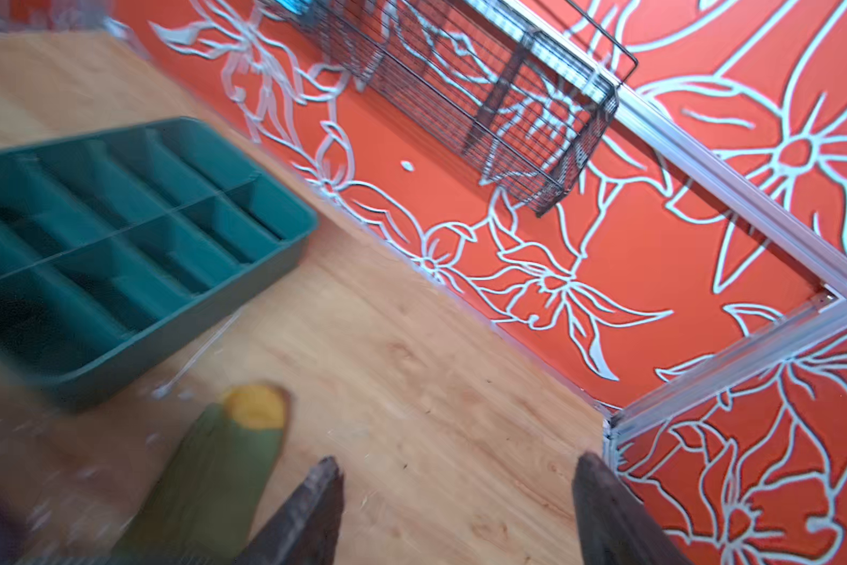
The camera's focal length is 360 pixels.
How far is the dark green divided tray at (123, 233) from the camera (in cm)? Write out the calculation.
True size: about 24.3 cm
Opposite edges: (50, 141), (189, 340)
Size in pixels = sqrt((189 - 50)^2 + (340 - 141)^2) = 243 px
Distance from the camera = focal length * true size / size in pixels = 360 * 24.3 / 243 = 36.0 cm
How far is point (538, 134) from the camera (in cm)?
49.9
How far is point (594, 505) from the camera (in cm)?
8.3
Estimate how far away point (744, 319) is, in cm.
52.5
